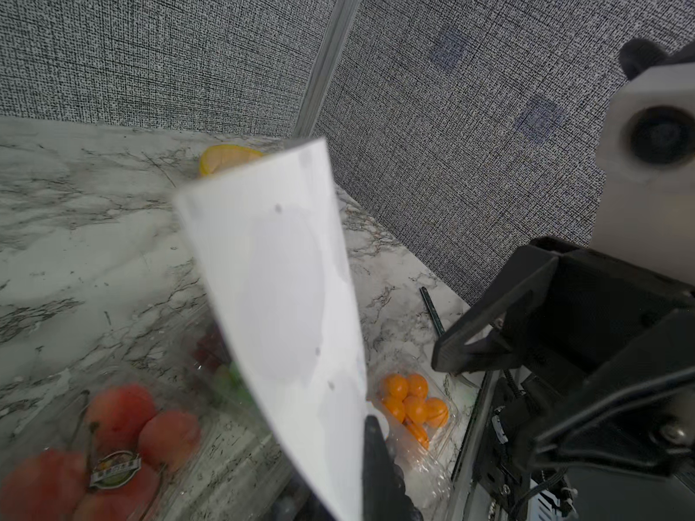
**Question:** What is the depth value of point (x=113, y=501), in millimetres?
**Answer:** 176 millimetres.

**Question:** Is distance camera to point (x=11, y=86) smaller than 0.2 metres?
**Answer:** No.

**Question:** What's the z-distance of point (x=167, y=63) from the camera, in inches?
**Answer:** 19.9 inches.

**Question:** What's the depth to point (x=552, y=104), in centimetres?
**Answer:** 52.8 centimetres.

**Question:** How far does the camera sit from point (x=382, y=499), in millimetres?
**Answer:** 62 millimetres.

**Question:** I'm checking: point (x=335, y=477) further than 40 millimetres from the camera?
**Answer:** Yes.

